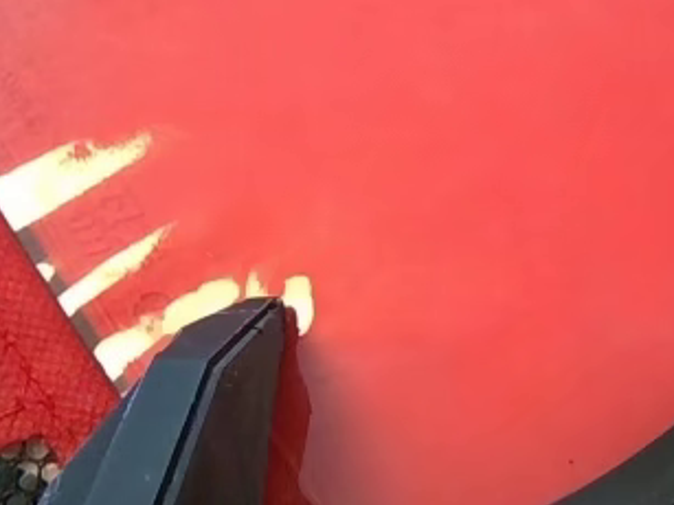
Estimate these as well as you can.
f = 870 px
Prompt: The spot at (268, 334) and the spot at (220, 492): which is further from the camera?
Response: the spot at (268, 334)

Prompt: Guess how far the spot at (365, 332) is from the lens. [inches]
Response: about 5.1 in

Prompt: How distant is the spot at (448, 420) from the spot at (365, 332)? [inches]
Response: about 0.7 in

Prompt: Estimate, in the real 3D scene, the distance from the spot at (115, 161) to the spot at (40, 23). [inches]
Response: about 1.2 in

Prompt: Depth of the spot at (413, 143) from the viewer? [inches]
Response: about 5.5 in

